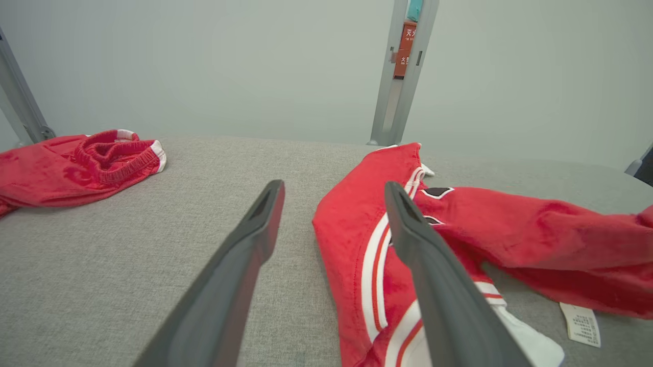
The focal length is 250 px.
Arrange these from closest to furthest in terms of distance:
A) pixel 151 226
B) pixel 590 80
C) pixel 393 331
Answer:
1. pixel 393 331
2. pixel 151 226
3. pixel 590 80

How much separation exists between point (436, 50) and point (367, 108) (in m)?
0.222

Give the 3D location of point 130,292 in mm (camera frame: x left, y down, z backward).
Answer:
(159, 89, -200)

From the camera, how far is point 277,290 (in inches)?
8.27

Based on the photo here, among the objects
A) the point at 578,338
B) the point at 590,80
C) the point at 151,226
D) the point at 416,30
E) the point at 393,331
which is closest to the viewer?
the point at 393,331

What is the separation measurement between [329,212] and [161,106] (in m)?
0.685

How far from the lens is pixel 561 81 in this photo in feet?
2.198

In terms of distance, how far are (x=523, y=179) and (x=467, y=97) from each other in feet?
1.284

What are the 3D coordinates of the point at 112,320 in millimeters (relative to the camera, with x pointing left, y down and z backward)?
(160, 103, -182)

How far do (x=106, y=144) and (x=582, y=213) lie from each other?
495 millimetres

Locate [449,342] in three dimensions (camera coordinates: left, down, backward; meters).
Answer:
(-0.028, 0.036, -0.056)

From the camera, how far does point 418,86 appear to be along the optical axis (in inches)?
26.33

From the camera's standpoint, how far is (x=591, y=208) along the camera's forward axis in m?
0.336

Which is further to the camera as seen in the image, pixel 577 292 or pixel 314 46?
pixel 314 46

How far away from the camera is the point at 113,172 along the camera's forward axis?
0.280m

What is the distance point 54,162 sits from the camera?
26.0cm

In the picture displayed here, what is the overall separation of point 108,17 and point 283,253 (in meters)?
0.734

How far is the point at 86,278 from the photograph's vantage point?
205mm

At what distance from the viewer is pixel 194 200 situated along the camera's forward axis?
0.946 feet

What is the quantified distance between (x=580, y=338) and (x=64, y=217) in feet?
1.643

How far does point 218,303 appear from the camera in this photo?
0.059 m

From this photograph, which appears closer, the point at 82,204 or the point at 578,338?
the point at 578,338

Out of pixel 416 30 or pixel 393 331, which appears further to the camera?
pixel 416 30
